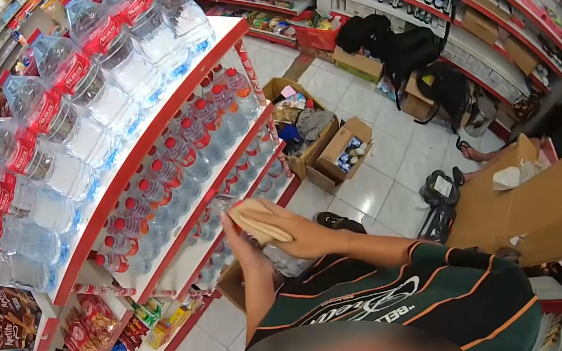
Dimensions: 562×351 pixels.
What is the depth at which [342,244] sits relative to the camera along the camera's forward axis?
401 mm

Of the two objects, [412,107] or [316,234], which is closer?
[316,234]

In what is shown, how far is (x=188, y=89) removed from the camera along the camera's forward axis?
538 mm

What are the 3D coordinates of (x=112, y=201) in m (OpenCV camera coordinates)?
(-0.370, 0.058, 0.461)

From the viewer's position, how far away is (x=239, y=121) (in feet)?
2.815

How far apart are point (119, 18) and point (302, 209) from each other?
4.679 ft

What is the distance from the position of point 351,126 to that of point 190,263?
1.128 meters

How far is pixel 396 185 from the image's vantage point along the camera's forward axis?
61.91 inches

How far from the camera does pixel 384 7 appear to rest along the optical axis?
1502mm

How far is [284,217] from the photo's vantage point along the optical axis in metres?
0.432

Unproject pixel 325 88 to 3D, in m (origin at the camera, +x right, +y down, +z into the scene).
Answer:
(0.359, -0.685, 1.890)

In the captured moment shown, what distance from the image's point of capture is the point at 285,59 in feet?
6.891

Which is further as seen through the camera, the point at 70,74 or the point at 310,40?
the point at 310,40

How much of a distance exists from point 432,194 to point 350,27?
130.1cm

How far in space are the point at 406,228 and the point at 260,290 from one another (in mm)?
1342

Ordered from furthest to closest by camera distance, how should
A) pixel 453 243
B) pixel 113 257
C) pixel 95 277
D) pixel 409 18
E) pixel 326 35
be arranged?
1. pixel 326 35
2. pixel 409 18
3. pixel 453 243
4. pixel 95 277
5. pixel 113 257

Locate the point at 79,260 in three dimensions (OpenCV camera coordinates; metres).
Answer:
(-0.464, 0.204, 0.421)

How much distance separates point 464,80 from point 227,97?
67.13 inches

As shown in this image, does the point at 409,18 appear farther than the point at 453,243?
Yes

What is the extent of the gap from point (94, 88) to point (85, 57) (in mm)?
70

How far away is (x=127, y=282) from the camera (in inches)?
29.47

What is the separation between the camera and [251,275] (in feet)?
1.354

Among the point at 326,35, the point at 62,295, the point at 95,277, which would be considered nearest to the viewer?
the point at 62,295
